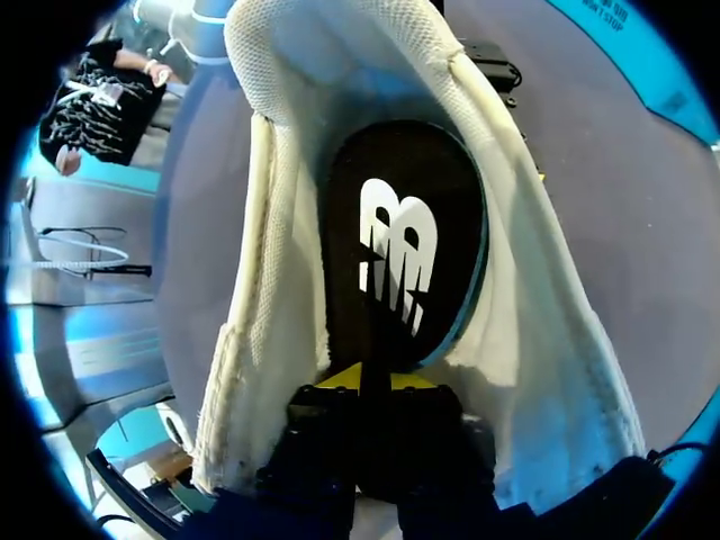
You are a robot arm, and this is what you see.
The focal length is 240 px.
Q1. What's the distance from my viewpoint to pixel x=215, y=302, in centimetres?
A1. 17.5 centimetres

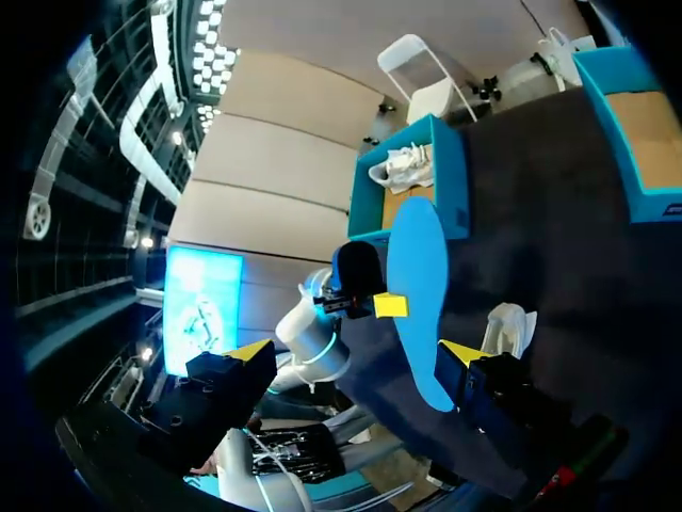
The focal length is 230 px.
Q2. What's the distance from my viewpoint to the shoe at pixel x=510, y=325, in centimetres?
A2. 30.2 centimetres

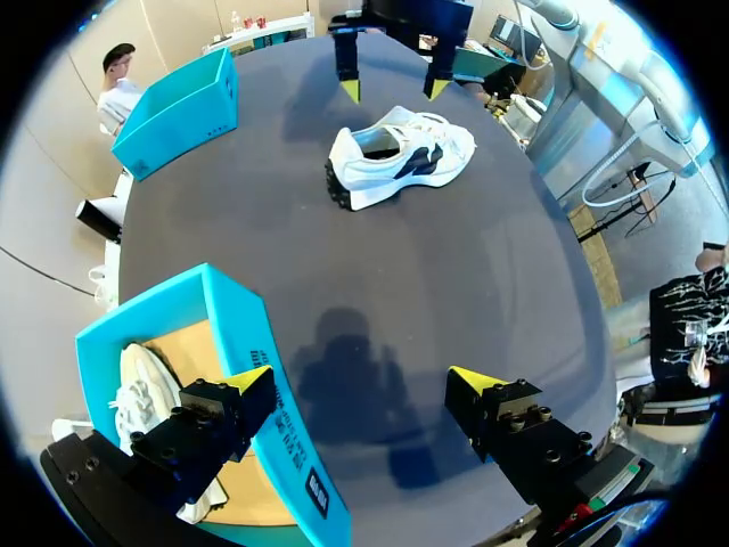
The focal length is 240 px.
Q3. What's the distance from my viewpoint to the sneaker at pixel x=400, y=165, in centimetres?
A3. 30.6 centimetres

